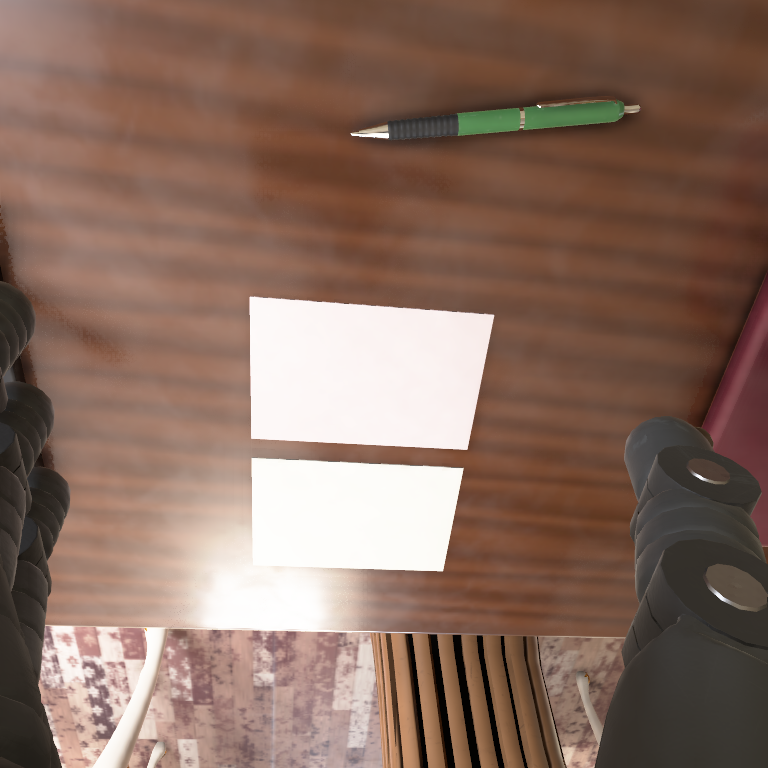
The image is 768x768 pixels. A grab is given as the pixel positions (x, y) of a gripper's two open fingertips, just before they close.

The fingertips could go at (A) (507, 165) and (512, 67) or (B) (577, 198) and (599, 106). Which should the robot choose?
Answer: A

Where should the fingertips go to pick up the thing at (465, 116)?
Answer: [[493, 156], [494, 83]]

